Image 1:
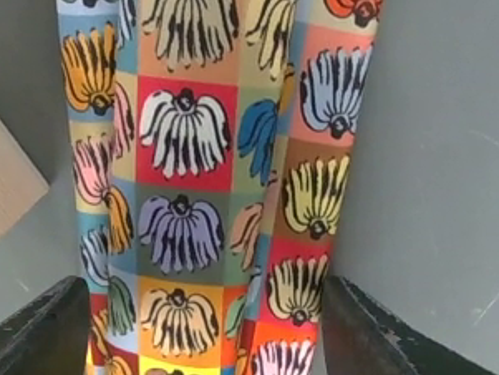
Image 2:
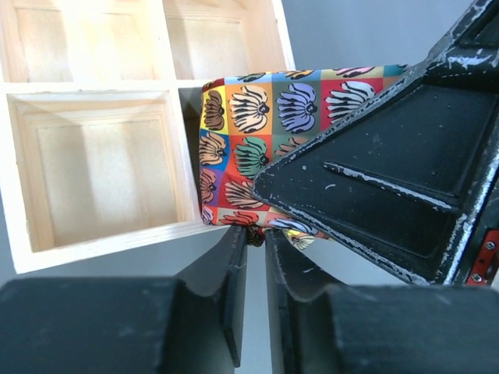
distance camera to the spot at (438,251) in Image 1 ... 14.3 centimetres
